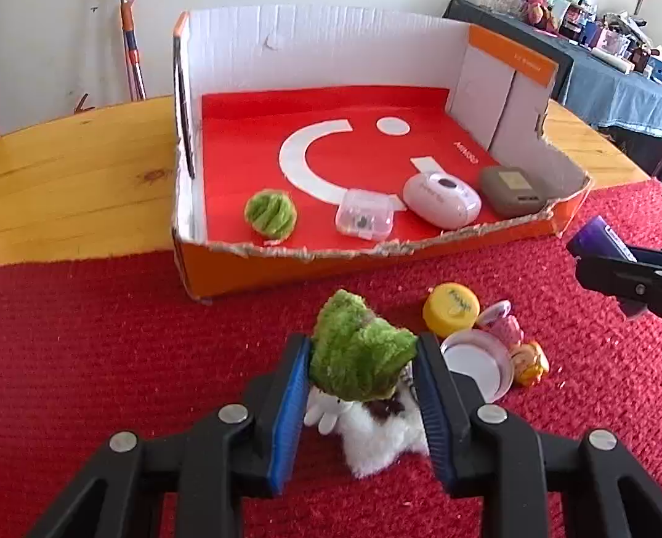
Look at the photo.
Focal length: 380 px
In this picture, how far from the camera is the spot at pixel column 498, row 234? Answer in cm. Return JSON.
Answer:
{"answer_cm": 22.2}
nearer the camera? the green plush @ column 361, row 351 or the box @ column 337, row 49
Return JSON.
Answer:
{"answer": "green plush"}
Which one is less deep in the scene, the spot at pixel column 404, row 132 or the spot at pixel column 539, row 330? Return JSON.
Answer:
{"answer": "spot at pixel column 539, row 330"}
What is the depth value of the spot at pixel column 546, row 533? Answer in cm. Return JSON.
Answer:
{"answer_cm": 4.2}
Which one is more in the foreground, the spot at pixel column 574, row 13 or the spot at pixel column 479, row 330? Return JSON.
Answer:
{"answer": "spot at pixel column 479, row 330"}
